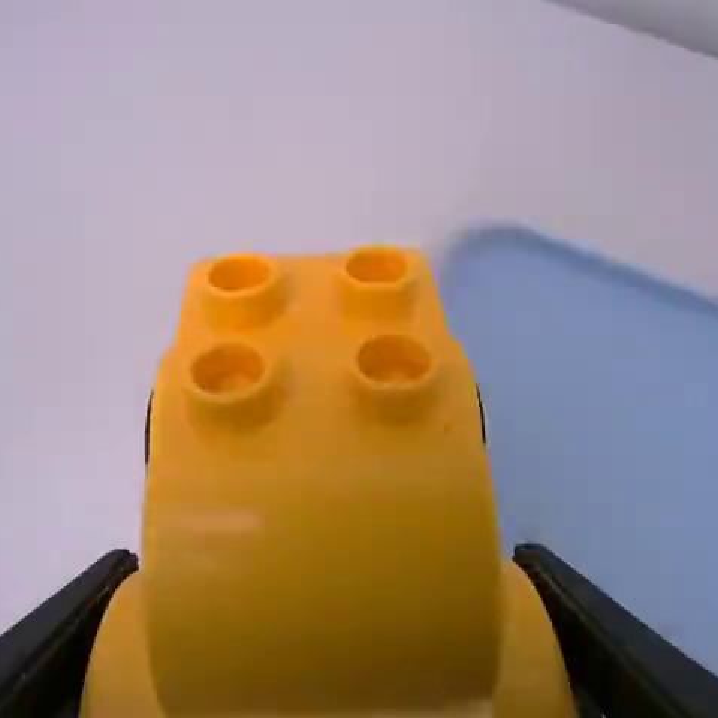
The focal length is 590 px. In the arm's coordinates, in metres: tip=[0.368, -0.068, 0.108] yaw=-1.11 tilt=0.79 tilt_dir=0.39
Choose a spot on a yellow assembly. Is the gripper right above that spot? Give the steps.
Yellow assembly: pixel (320, 449)
Going straight down, the gripper lands at: (330, 581)
Gap right in the picture ≈ -0.003 m
Gap up in the picture ≈ 0.015 m
Picture right, in the arm's axes = (cos(yaw), sin(yaw)) = (cos(-1.11), sin(-1.11)) = (0.445, -0.896)
Picture up, in the arm's axes = (-sin(yaw), cos(yaw)) = (0.896, 0.445)
Move = gap right · picture right + gap up · picture up = -0.003 · (0.445, -0.896) + 0.015 · (0.896, 0.445) = (0.012, 0.009) m
New position = tip + move = (0.368, -0.068) + (0.012, 0.009) = (0.380, -0.059) m
Length of the move = √(0.012² + 0.009²) = 0.015 m
Lined up (within 0.02 m)? 0.015 < 0.02, so yes
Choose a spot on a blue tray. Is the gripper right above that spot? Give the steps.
Blue tray: pixel (639, 404)
Going straight down, the gripper lands at: (330, 581)
Gap right in the picture ≈ 0.149 m
Gap up in the picture ≈ 0.070 m
Picture right, in the arm's axes = (cos(yaw), sin(yaw)) = (cos(-1.11), sin(-1.11)) = (0.445, -0.896)
Picture up, in the arm's axes = (-sin(yaw), cos(yaw)) = (0.896, 0.445)
Move = gap right · picture right + gap up · picture up = 0.149 · (0.445, -0.896) + 0.070 · (0.896, 0.445) = (0.129, -0.102) m
New position = tip + move = (0.368, -0.068) + (0.129, -0.102) = (0.497, -0.170) m
Length of the move = √(0.129² + (-0.102)²) = 0.164 m
Lined up (within 0.02 m)? 0.164 ≥ 0.02, so no
